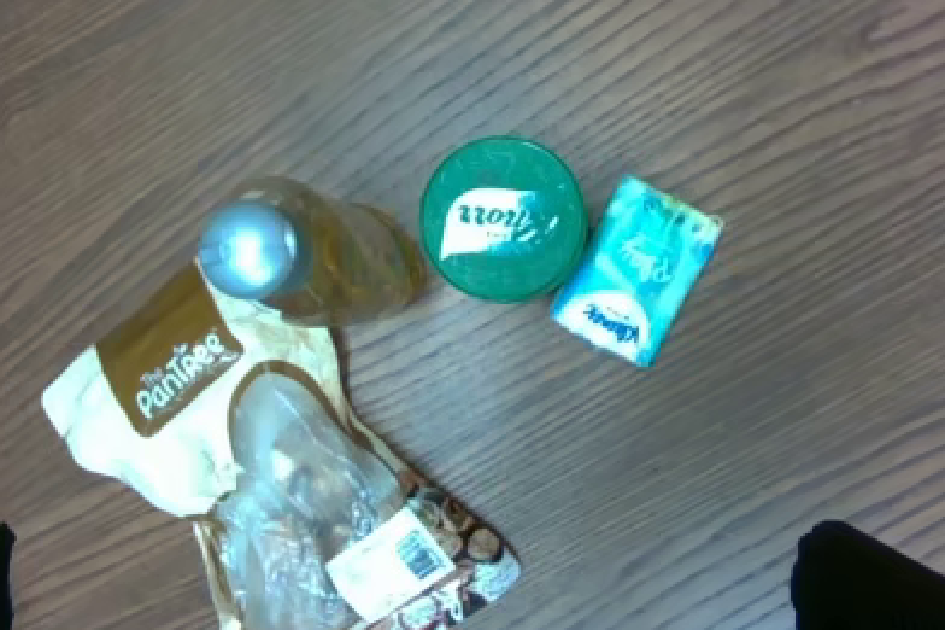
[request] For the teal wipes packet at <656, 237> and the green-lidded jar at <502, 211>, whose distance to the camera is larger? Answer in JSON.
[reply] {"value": "teal wipes packet"}
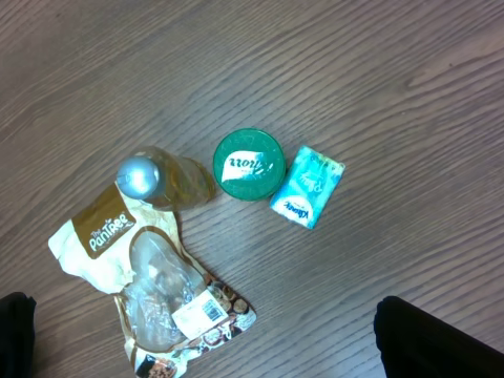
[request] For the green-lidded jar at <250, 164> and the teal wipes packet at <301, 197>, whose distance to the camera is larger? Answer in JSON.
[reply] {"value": "teal wipes packet"}
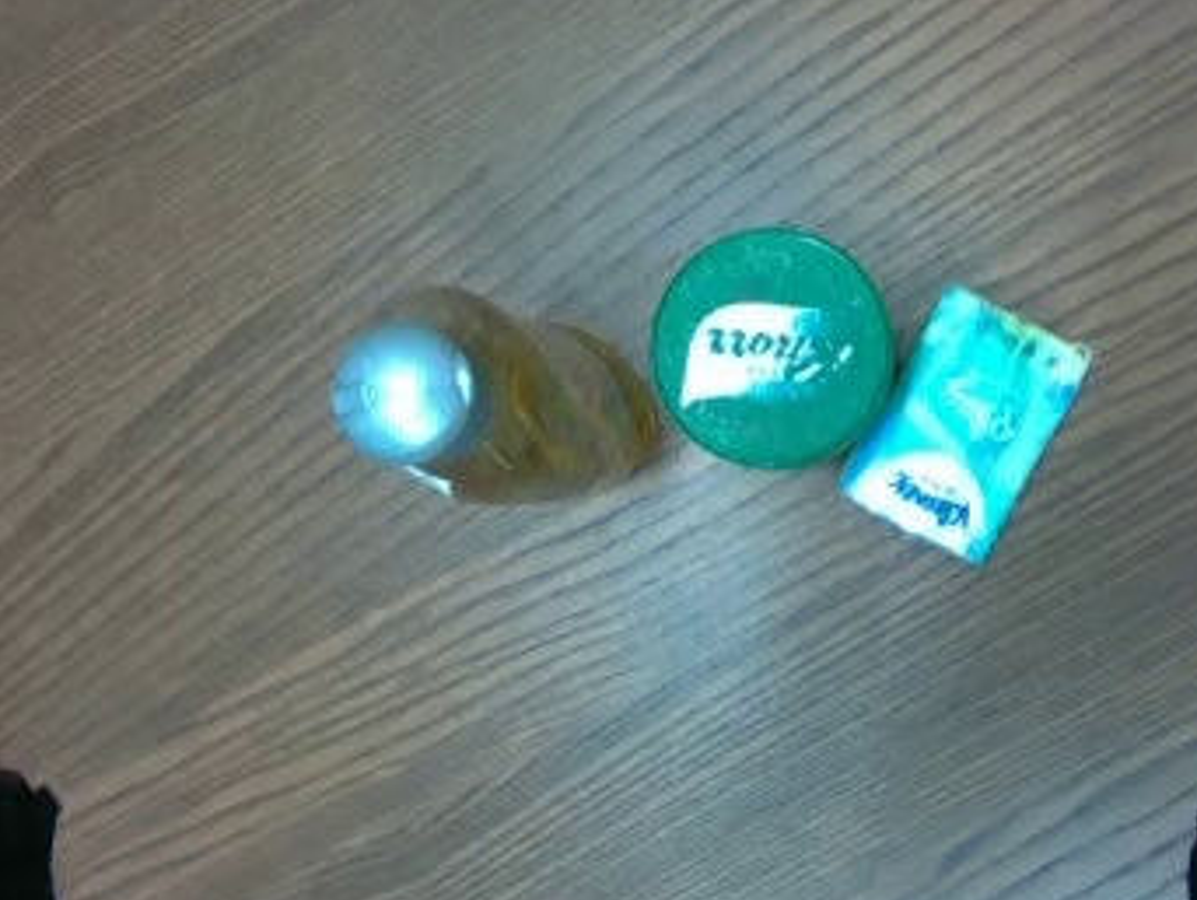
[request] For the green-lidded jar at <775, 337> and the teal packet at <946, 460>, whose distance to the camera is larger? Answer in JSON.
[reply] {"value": "teal packet"}
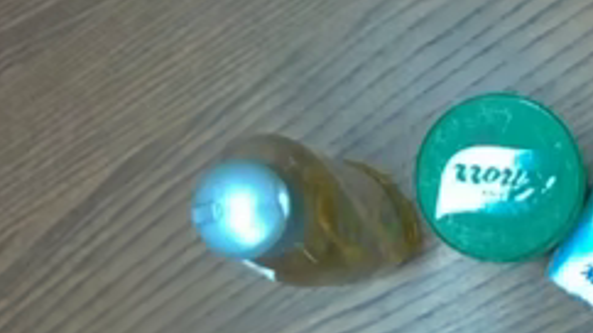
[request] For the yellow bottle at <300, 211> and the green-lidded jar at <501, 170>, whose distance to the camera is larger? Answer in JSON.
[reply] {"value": "green-lidded jar"}
